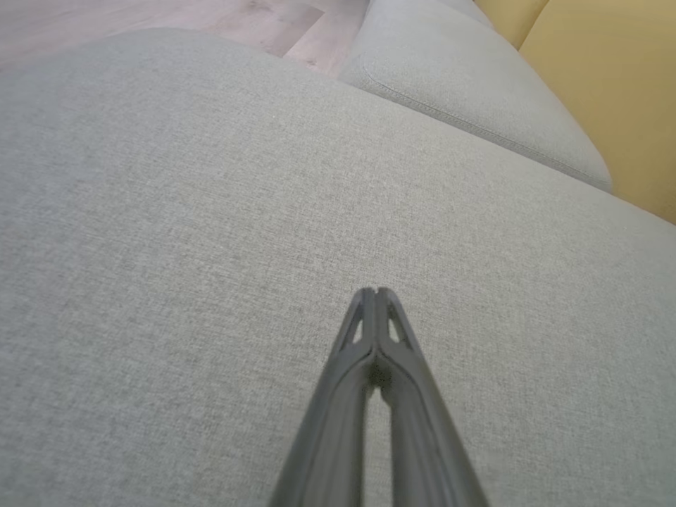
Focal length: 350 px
Pixel (x=546, y=424) sits 16.6 cm from the camera.
Between pixel (x=108, y=240) and pixel (x=405, y=147), the distance is 23.9 cm.
In camera coordinates, pixel (x=326, y=320) has a depth of 17.4 cm.
The distance from the camera to pixel (x=405, y=147) comes out to 31.4 cm.
Of pixel (x=108, y=240) and pixel (x=305, y=37), the one in front from the camera's view is pixel (x=108, y=240).
